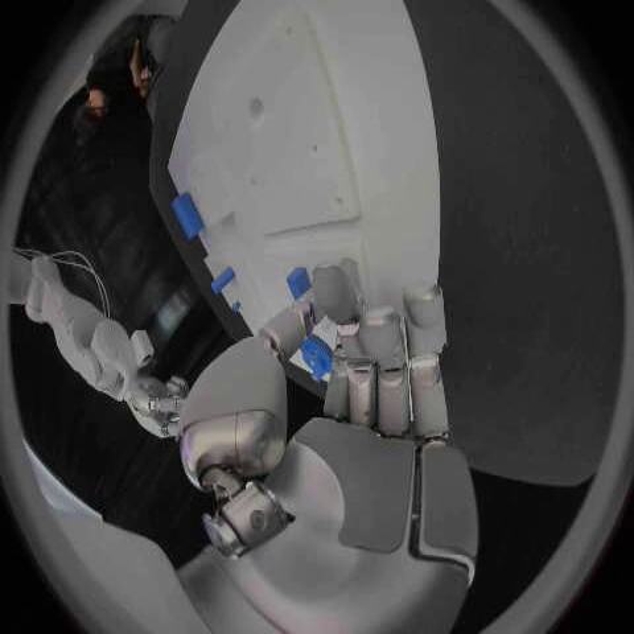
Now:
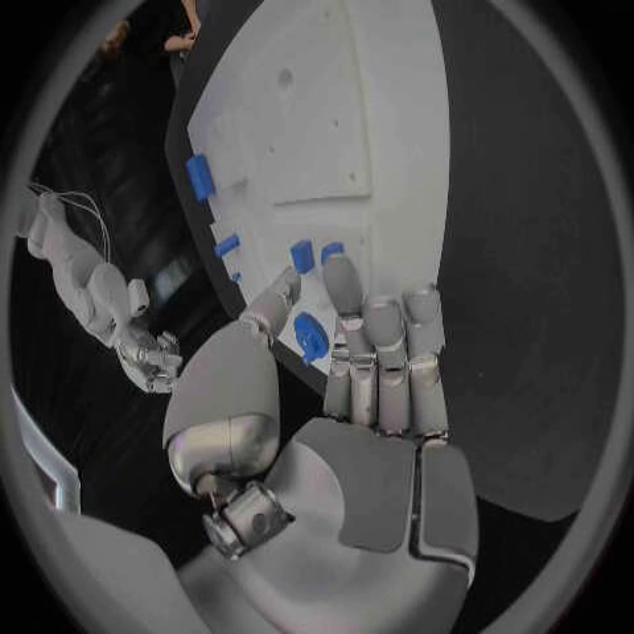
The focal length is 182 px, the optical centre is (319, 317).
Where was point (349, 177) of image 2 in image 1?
[336, 201]
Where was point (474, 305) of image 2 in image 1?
[475, 304]
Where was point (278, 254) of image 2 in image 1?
[275, 283]
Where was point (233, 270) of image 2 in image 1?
[232, 300]
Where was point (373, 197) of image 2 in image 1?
[362, 217]
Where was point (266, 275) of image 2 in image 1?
[265, 302]
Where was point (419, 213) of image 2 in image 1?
[411, 225]
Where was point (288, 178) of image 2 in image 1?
[275, 209]
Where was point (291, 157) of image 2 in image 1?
[274, 188]
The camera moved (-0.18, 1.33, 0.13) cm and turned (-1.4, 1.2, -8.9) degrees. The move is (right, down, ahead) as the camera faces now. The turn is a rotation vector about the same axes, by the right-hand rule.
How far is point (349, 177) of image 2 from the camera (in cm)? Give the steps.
Match in image 1: (336, 201)
Lens distortion: too large to triangulate
Depth ≈ 10.2 cm
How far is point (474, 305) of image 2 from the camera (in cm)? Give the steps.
Match in image 1: (475, 304)
Lens distortion: too large to triangulate
Depth ≈ 9.8 cm
